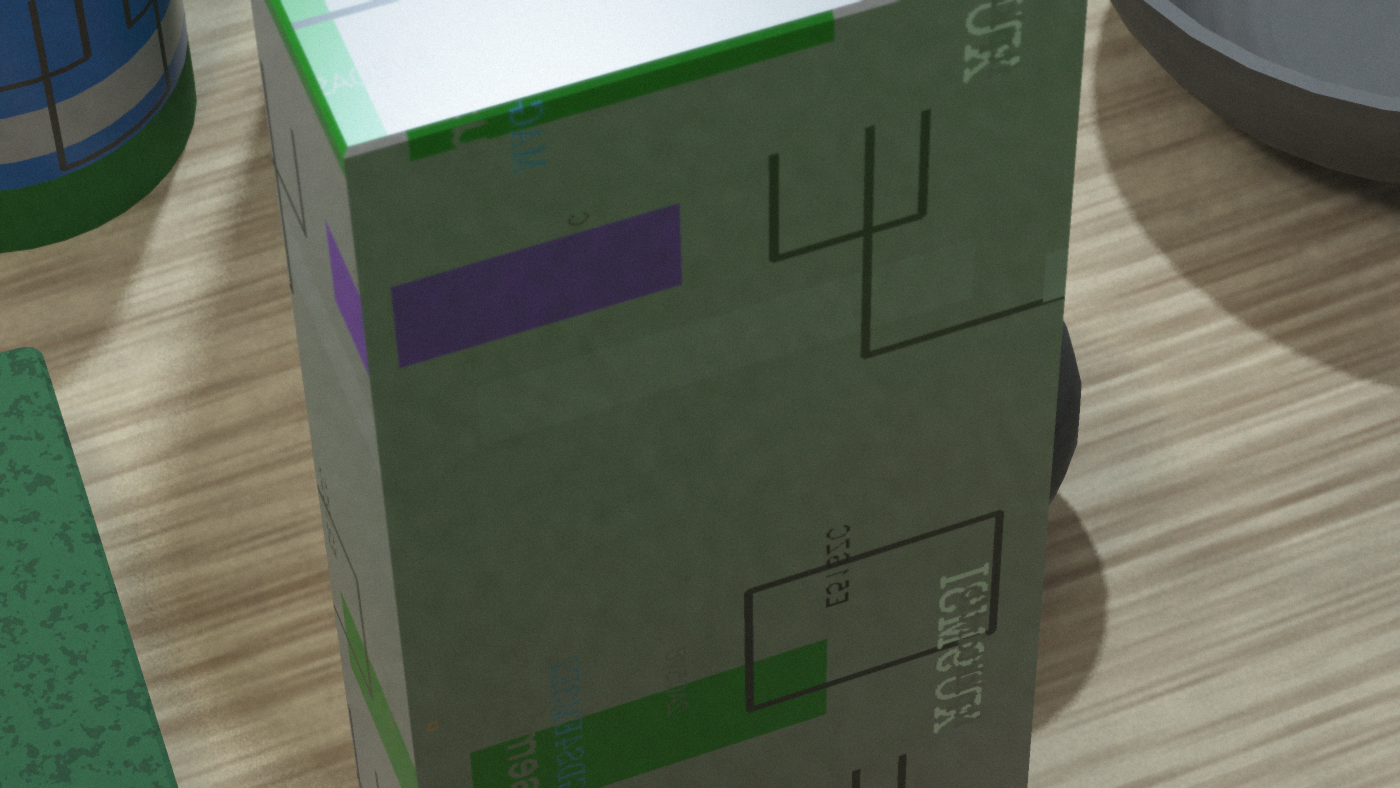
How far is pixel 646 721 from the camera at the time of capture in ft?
1.725

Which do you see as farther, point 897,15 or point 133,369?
point 133,369

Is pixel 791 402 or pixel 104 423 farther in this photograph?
pixel 104 423

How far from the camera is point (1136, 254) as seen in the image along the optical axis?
0.685 metres

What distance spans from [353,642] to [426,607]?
0.047 metres

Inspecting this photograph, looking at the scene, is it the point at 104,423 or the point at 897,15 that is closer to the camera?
the point at 897,15

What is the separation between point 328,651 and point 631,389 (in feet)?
0.559

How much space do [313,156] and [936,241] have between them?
0.075 metres

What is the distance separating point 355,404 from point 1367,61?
0.287m

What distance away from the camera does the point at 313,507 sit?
2.142ft

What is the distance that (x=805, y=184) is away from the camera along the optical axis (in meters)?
0.461

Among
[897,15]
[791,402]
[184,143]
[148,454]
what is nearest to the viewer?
[897,15]

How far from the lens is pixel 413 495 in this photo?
475mm

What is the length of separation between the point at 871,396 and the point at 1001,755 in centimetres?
8.7

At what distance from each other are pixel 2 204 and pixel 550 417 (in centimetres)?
23.1

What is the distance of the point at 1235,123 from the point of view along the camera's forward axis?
26.54 inches

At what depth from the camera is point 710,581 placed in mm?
509

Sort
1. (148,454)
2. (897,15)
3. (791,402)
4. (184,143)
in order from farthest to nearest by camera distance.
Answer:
(184,143) → (148,454) → (791,402) → (897,15)

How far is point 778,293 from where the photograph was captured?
473mm

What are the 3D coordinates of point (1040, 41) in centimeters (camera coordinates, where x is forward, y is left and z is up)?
(45.8, -3.8, 3.9)

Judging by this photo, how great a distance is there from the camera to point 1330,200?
693 millimetres

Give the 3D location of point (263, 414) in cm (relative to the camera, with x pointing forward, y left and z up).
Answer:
(66.6, 7.1, -0.3)

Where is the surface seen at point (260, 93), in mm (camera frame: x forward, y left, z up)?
(713, 76, 52)
